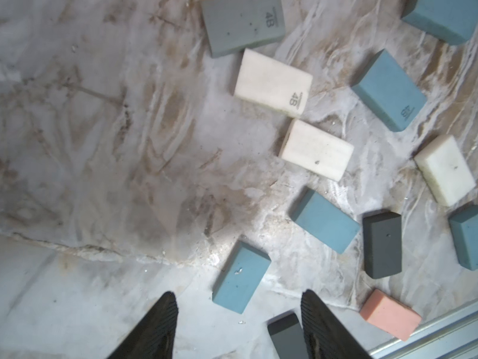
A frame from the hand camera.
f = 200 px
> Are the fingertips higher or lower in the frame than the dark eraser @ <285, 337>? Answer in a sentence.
The fingertips are higher in the frame.
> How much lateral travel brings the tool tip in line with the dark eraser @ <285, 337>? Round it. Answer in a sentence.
The left-right offset of the dark eraser @ <285, 337> with respect to the end effector is 3 centimeters right.
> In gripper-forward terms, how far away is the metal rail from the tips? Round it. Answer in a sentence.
Only counting the approach direction, the metal rail is forward of the fingertip plane by 5 centimeters.
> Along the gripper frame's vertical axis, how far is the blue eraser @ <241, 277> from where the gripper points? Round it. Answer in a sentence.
The TCP, moving up or down in the gripper's frame to center on the blue eraser @ <241, 277>, needs to go 3 centimeters down.
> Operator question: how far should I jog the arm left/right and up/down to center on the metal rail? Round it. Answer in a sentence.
Getting the TCP in line with the metal rail takes 21 centimeters right and 10 centimeters down.
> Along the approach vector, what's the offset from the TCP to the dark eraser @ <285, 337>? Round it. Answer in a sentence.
Looking down the gripper's axis, the fingertips are behind the dark eraser @ <285, 337> by 3 centimeters.
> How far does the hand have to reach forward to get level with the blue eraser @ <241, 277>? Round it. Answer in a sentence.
In the gripper's forward direction, the gap from the tips to the blue eraser @ <241, 277> measures 4 centimeters.
